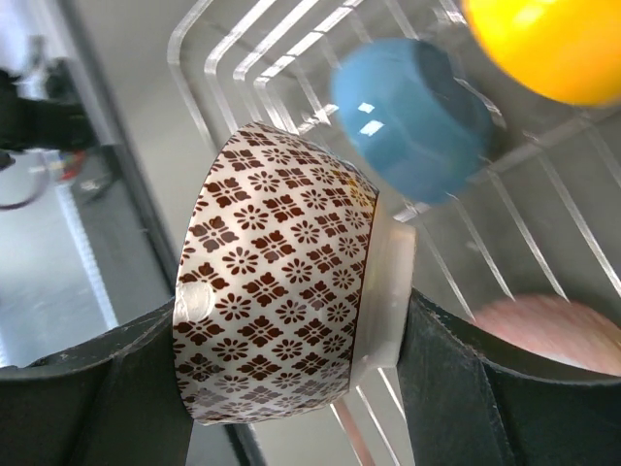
Estimate the camera's range to pixel (73, 210). I need it in cm.
54.4 centimeters.
Depth estimate for pixel (250, 31), please. I need it in cm.
37.4 centimeters.
How long would a straight line from pixel (402, 236) to pixel (346, 317) be (cm)?
3.5 centimeters.
Distance of pixel (119, 258) from camera < 20 centimeters? Write 1 for yes and 0 for no.
0
Is pixel (177, 21) nearer the camera than pixel (346, 317), or is it the reverse?
Pixel (346, 317).
